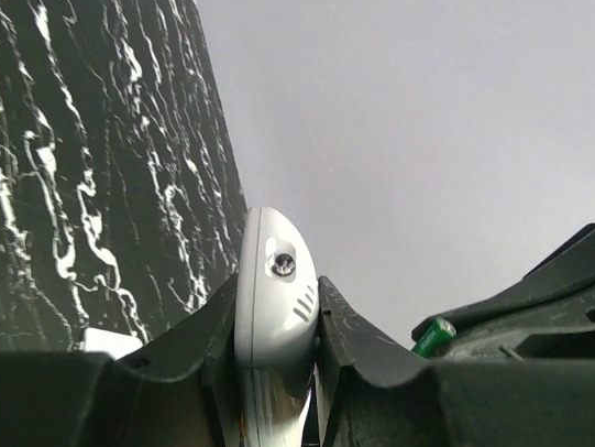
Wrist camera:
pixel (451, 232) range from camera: 0.75m
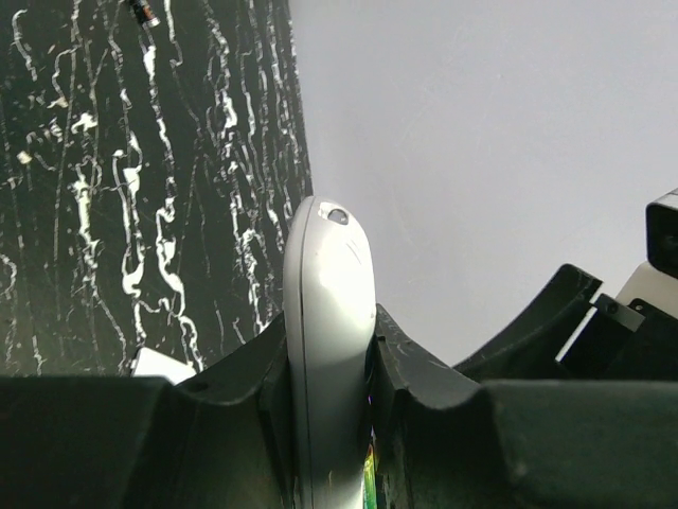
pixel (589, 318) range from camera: 0.23m
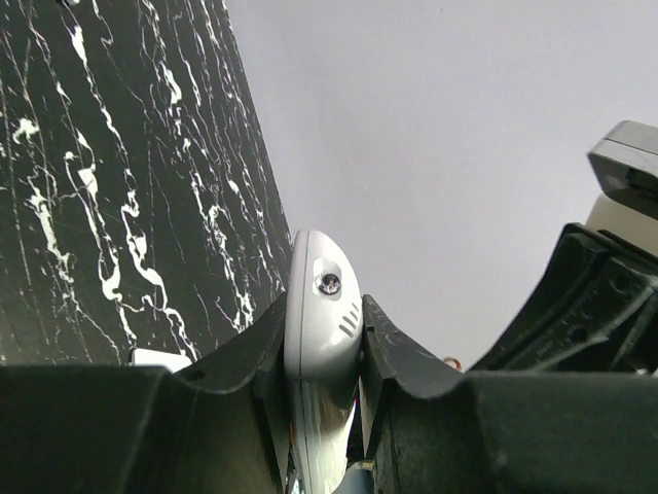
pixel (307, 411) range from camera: 0.10m
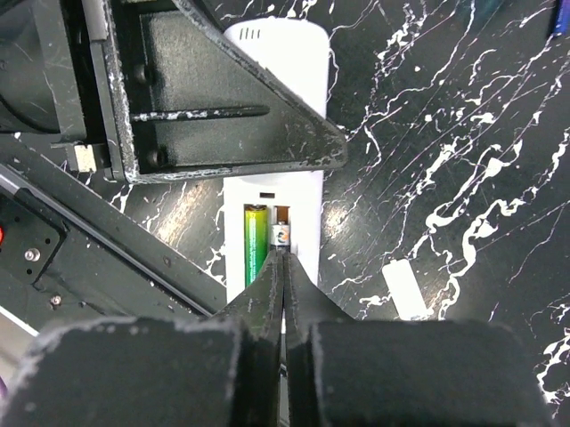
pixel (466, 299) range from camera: 0.35m
